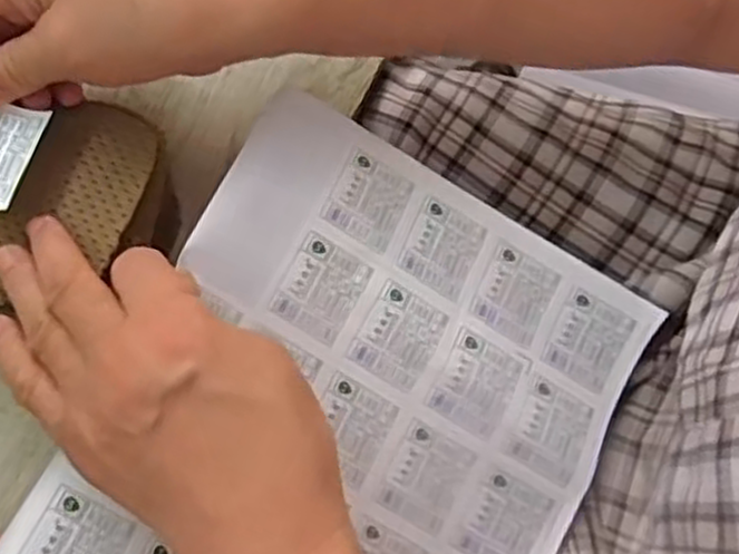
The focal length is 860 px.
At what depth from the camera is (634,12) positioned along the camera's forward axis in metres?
0.352

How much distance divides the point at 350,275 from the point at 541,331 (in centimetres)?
9.5

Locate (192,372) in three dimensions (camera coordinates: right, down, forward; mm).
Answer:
(-57, 30, 275)

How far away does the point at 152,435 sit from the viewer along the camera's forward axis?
0.904ft

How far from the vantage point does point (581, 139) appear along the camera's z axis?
441 millimetres

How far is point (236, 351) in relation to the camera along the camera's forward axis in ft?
0.936

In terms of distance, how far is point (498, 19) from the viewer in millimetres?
348

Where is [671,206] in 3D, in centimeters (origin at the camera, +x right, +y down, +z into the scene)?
(14.5, -3.6, 43.9)

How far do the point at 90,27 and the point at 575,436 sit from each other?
271mm

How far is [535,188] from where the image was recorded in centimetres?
43.1

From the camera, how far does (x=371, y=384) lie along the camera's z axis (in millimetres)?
378

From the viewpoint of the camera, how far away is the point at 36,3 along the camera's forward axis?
30.6 cm

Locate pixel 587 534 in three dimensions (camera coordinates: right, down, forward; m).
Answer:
(0.092, 0.110, 0.407)

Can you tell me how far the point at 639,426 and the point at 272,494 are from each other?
0.722ft

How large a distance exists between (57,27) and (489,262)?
0.215 metres

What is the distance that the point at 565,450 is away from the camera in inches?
15.77
